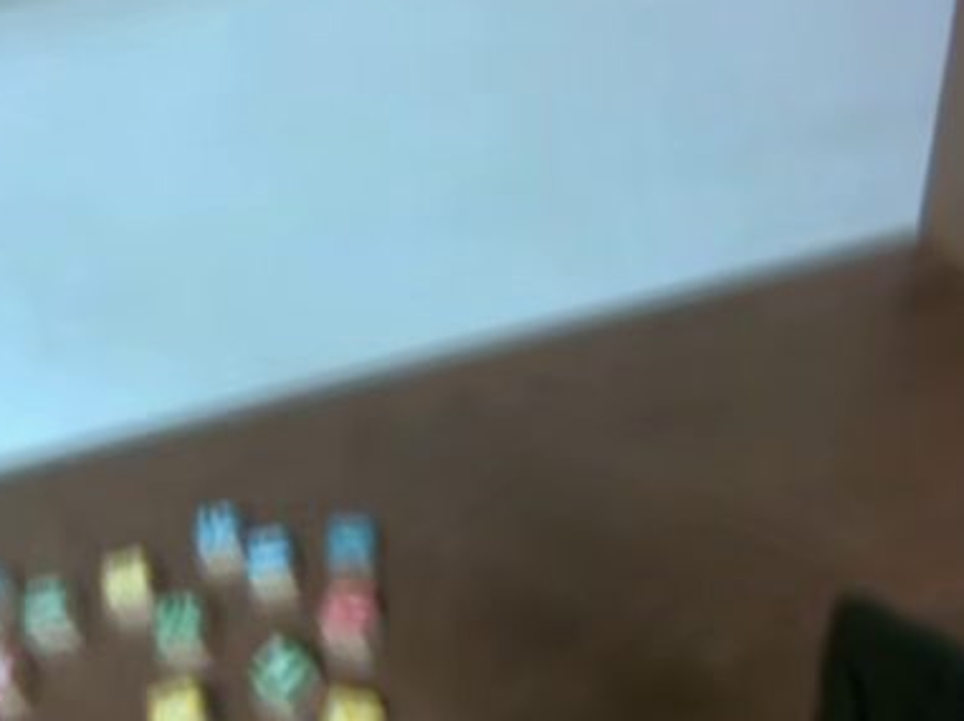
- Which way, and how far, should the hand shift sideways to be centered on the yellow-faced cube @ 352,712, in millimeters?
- Left: 18 millimeters
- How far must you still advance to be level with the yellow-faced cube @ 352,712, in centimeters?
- Approximately 27.3 centimeters
